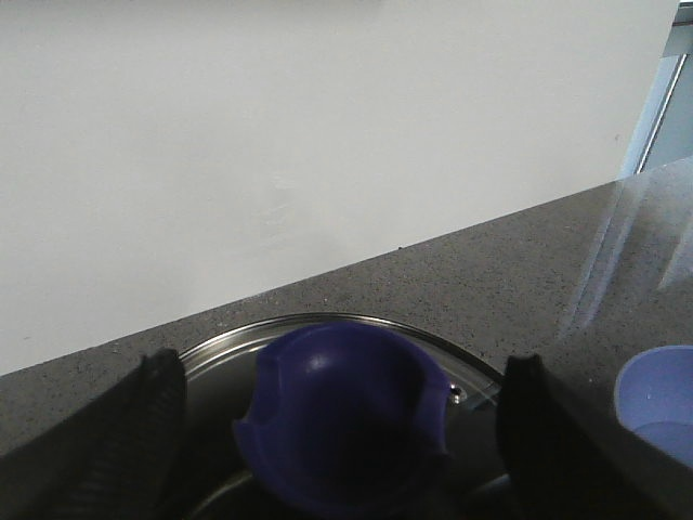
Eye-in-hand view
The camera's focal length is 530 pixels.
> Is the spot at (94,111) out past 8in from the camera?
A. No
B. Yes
B
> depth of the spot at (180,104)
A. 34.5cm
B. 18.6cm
A
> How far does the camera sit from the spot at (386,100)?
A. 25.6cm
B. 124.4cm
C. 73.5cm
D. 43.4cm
D
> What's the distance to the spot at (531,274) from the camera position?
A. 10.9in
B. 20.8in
B
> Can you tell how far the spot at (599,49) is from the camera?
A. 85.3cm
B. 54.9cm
B
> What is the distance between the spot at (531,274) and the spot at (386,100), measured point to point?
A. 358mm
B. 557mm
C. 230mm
C
